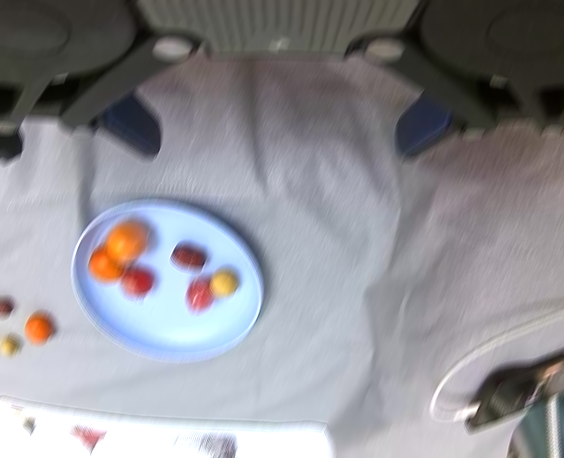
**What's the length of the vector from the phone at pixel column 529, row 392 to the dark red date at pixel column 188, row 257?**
0.344 m

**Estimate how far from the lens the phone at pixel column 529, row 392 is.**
0.244 m

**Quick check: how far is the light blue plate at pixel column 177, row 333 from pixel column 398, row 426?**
0.265 m

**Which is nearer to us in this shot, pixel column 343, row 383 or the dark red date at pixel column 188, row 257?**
the dark red date at pixel column 188, row 257

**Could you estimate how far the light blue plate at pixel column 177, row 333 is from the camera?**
0.388 m

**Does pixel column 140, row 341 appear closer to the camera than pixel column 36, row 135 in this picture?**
no

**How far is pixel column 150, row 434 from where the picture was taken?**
0.510 m

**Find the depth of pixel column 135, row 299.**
0.363 m

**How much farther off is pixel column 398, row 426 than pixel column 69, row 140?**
0.047 m

